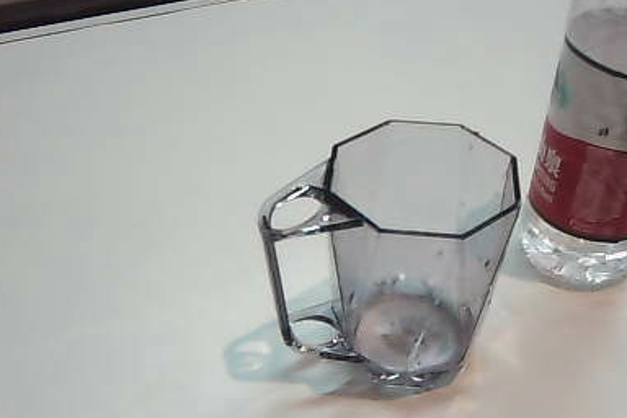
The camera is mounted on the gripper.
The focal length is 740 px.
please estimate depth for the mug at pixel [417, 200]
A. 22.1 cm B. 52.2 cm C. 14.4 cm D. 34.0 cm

D.

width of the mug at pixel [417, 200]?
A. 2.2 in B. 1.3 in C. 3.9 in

C.

